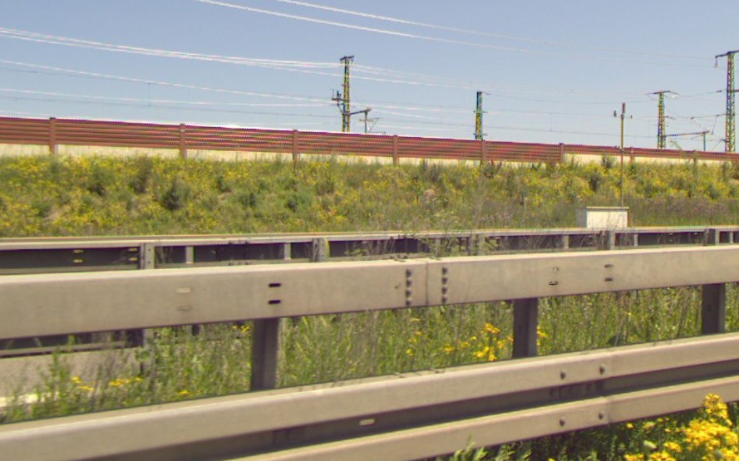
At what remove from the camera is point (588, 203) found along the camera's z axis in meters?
29.6

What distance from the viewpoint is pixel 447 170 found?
37.6 meters

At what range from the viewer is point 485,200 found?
33.6 metres

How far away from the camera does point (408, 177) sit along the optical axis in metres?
35.6

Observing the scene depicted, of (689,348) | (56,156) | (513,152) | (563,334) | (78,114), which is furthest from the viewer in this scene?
(513,152)

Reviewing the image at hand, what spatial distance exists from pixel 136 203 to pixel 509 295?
28.1 m

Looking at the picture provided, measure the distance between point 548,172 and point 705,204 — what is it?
7573mm

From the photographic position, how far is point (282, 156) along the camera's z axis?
1410 inches

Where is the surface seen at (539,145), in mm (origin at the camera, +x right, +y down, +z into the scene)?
(9075, -4369, 42881)

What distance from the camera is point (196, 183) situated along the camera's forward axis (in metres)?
32.0

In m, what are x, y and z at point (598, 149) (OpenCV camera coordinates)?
(12.14, -4.13, 42.39)

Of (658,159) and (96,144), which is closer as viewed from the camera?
(96,144)

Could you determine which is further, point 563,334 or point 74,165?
point 74,165

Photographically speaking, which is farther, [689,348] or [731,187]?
[731,187]

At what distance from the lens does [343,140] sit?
3828cm

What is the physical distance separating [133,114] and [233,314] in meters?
32.9

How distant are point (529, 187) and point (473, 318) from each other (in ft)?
113

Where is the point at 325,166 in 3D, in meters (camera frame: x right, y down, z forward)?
(-1.84, -2.66, 35.11)

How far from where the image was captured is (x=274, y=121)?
36.9 m

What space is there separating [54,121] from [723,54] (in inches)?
2099

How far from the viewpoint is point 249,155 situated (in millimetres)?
35267

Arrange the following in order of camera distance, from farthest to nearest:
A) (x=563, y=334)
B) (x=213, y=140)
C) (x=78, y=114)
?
(x=213, y=140) > (x=78, y=114) > (x=563, y=334)

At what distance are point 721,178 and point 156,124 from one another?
3009 centimetres
